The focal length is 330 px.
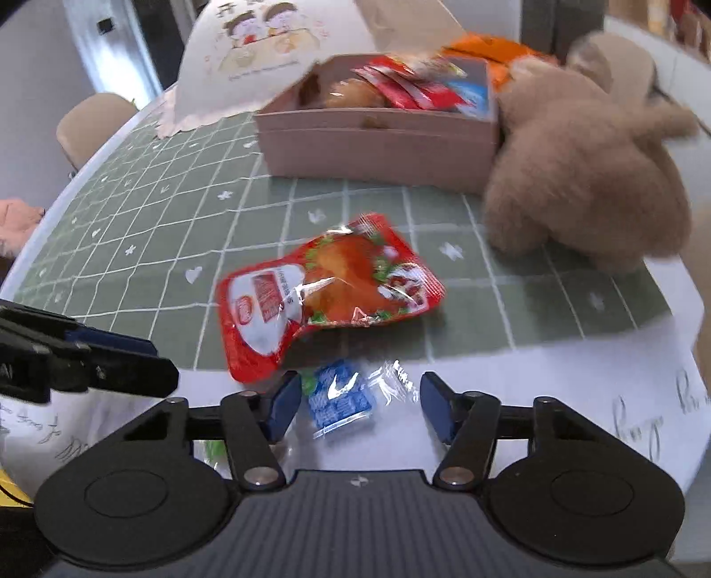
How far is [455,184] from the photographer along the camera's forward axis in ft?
0.80

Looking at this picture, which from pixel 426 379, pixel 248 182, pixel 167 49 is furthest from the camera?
pixel 167 49

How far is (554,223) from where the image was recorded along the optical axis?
5.62 inches

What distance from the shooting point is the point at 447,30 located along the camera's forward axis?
51.5cm

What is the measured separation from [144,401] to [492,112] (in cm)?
31.2

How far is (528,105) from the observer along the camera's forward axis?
0.20m

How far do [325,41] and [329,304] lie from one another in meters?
0.44

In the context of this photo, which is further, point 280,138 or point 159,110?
point 159,110

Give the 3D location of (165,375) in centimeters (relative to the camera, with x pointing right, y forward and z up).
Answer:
(-9.1, 13.4, -3.6)

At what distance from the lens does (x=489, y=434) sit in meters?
0.07

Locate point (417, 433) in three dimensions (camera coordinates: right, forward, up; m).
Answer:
(0.029, 0.150, -0.065)

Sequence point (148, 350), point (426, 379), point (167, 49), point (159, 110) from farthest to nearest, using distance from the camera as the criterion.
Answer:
point (167, 49) → point (159, 110) → point (148, 350) → point (426, 379)

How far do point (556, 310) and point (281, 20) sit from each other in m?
0.54

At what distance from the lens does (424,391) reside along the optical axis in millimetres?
127

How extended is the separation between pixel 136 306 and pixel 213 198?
128mm

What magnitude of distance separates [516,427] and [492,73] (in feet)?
1.27

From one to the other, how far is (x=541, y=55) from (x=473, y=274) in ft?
1.04

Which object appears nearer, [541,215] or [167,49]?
[541,215]

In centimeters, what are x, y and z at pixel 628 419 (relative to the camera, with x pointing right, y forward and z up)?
(15.1, 13.0, -6.7)

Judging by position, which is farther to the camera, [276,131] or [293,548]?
[276,131]

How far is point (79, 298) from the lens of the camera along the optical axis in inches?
9.46

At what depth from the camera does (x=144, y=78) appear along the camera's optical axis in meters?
2.21

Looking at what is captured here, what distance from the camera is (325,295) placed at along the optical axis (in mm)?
163
